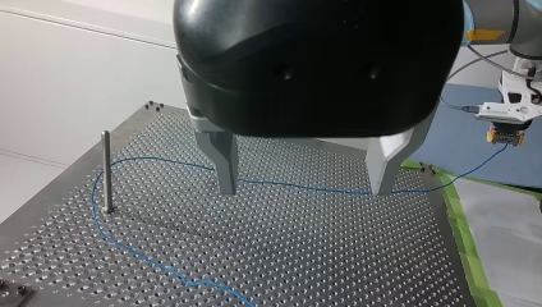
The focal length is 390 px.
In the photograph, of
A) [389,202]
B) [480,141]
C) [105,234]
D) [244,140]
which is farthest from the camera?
[480,141]

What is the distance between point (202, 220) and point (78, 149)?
1324 mm

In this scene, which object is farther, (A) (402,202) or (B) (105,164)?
(A) (402,202)

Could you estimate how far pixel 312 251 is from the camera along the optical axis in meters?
0.70

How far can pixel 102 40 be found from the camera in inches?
59.41

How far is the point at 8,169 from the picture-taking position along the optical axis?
5.753ft

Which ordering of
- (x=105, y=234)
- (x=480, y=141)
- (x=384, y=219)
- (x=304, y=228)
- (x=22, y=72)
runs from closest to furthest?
(x=105, y=234), (x=304, y=228), (x=384, y=219), (x=480, y=141), (x=22, y=72)

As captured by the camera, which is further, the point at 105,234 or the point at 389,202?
the point at 389,202

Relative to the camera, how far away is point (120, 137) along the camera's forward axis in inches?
35.67

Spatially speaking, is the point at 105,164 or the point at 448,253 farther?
the point at 448,253

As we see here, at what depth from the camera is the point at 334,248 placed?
0.71 meters

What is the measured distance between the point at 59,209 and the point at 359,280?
526mm

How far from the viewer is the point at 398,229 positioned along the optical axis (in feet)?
2.62

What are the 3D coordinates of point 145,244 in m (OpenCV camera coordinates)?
(-0.213, 0.129, 0.636)

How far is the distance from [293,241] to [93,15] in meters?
1.41

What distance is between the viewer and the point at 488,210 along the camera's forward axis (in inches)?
37.15

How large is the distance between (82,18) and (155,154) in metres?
1.00

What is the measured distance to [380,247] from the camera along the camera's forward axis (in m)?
0.74

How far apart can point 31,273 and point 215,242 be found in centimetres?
27.0

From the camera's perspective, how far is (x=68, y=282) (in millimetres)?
548

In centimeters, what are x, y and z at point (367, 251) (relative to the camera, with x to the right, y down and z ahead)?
(17.1, 15.9, 72.4)

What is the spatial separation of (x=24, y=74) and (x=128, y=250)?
4.594 feet

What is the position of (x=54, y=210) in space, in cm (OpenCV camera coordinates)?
(-37.6, 7.6, 66.4)
